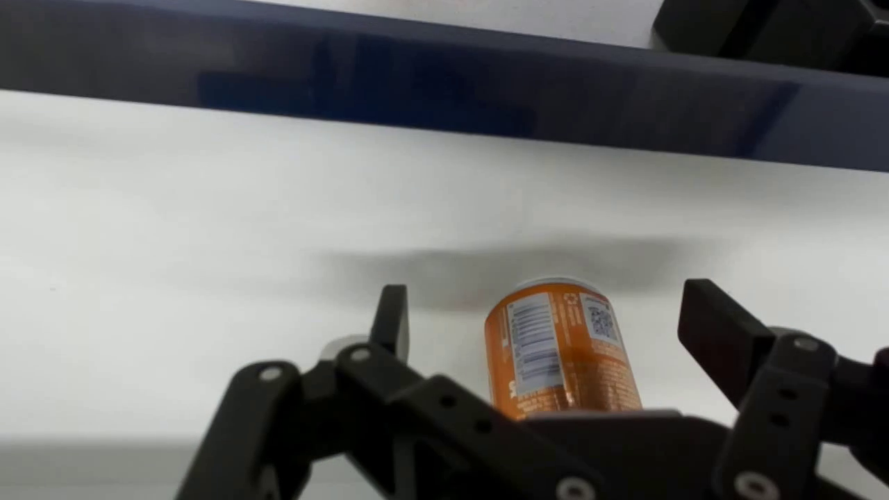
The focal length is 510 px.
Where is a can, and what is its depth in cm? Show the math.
Pixel: (561, 348)
Edges: (486, 355), (622, 340)
Size in pixels = sqrt((622 - 486)**2 + (355 - 340)**2) = 137 px
Physical size ~ 5.8 cm
Distance from the camera = focal length * physical size / size in pixels = 510 * 5.8 / 137 = 21.6 cm
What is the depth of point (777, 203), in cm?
19.4
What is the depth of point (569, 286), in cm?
21.7
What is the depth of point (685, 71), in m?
0.154
